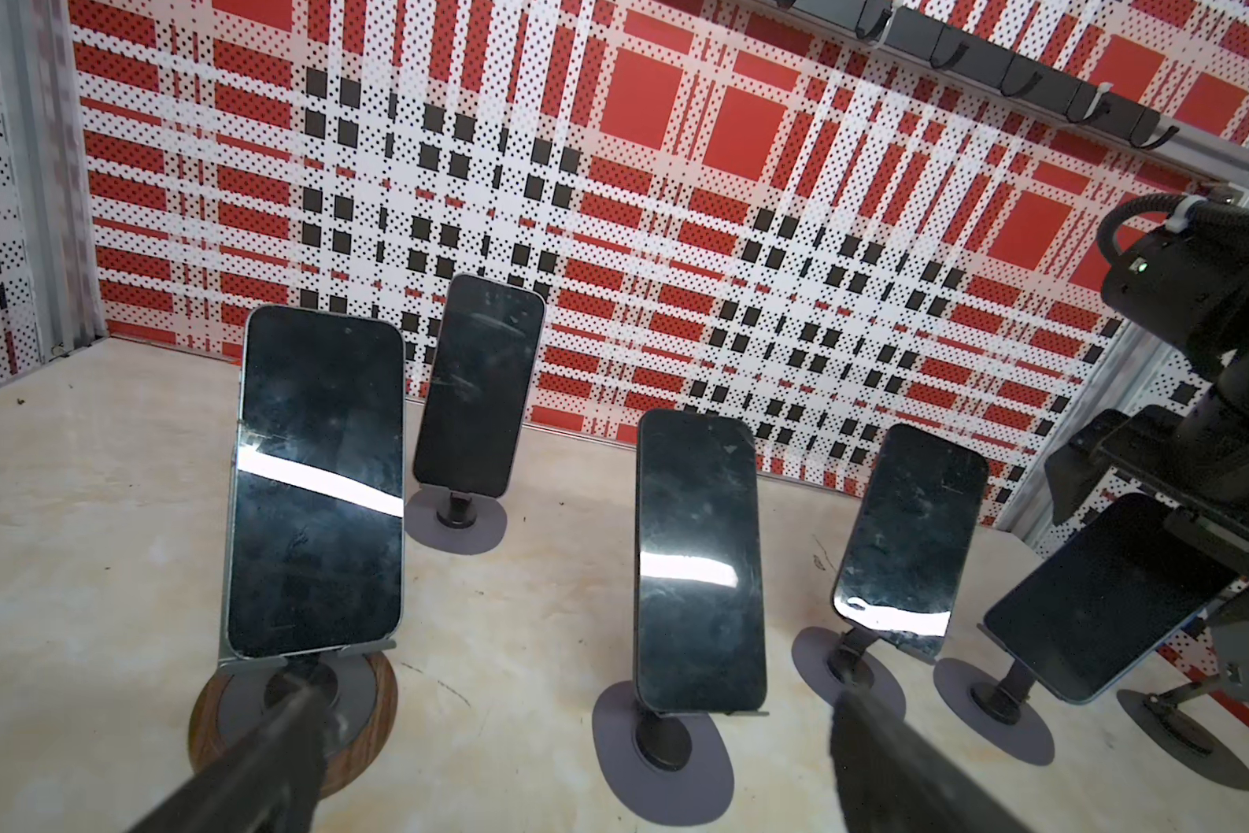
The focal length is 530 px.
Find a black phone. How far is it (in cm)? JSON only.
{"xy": [491, 315], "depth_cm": 38.1}
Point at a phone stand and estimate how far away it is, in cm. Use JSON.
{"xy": [832, 659], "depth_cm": 40.7}
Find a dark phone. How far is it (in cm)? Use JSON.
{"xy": [1121, 587], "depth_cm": 36.9}
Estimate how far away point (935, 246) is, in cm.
62.2
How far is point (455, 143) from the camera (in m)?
0.54
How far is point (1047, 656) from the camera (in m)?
0.37
